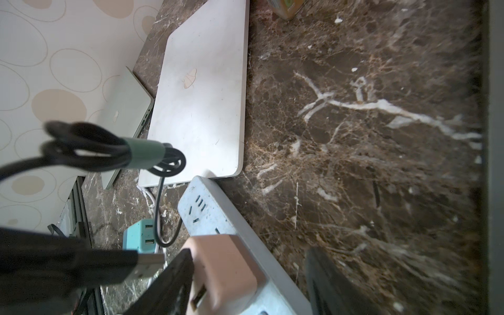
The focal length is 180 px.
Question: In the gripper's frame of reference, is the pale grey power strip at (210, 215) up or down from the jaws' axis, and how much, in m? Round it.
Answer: It's 0.03 meters down.

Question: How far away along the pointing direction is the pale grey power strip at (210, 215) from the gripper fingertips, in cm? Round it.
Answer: About 6 centimeters.

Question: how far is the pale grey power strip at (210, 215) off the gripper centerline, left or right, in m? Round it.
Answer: Estimate: 0.04 meters left.

